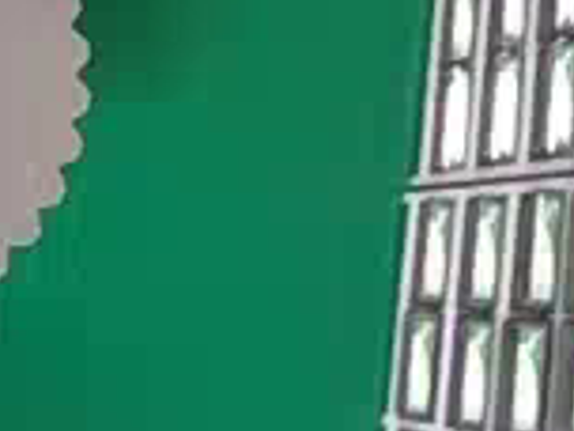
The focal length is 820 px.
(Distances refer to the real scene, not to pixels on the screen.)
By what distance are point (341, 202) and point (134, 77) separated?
0.571 ft

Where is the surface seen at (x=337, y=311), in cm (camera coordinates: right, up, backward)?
(3.4, -6.7, -56.6)

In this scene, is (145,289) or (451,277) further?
(451,277)

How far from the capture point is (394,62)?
0.610m

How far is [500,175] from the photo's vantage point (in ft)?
1.818

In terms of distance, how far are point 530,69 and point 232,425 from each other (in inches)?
11.79

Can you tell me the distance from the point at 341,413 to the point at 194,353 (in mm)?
130

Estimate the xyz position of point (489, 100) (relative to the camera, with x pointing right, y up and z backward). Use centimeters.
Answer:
(13.6, 7.8, -57.1)

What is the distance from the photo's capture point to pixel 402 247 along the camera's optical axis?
606 mm

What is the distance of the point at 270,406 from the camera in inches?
20.64

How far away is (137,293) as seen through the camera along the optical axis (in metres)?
0.470

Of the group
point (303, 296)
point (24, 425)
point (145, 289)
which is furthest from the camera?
point (303, 296)

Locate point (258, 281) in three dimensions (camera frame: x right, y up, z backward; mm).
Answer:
(-19, -43, -525)

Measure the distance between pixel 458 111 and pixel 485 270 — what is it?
0.121 m

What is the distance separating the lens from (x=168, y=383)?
1.570 feet

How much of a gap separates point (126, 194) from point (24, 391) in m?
0.125

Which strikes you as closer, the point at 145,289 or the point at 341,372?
the point at 145,289

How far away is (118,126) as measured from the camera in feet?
1.536

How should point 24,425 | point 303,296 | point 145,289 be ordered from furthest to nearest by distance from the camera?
point 303,296, point 145,289, point 24,425

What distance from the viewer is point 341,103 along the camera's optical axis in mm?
577

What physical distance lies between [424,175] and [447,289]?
92mm

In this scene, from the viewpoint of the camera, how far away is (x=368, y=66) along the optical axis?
1.948ft

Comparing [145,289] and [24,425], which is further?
[145,289]
